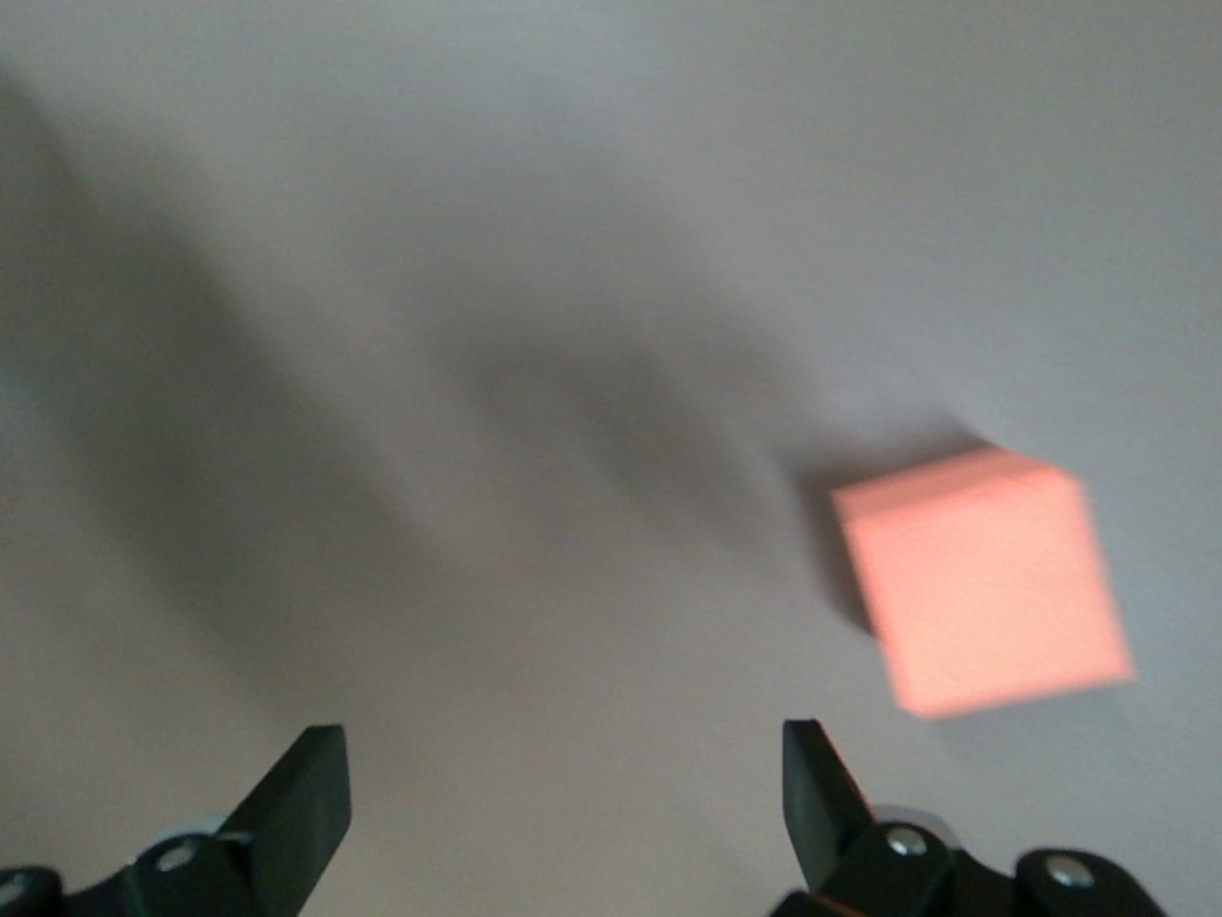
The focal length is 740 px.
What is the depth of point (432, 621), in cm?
31.4
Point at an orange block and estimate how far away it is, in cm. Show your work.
Pixel: (978, 562)
Endpoints: (870, 615), (1099, 552)
Apparent size = √((1099 − 870)² + (615 − 552)²) = 238 px
True size ≈ 6.4 cm
Depth = focal length × true size ÷ apparent size = 740 × 6.4 ÷ 238 = 19.9 cm
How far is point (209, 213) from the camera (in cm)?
31.7
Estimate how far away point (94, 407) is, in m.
0.340
